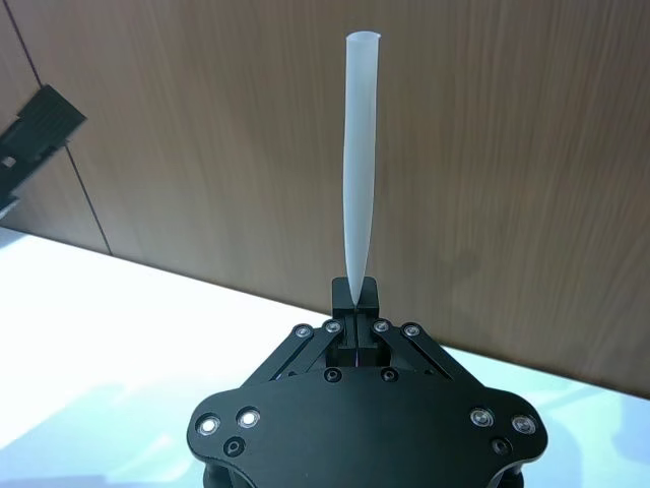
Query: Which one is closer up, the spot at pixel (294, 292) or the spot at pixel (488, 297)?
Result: the spot at pixel (488, 297)
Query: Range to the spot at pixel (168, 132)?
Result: 17.1 in
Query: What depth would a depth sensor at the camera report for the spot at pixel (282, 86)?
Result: 13.6 in
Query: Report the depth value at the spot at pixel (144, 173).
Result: 19.1 in
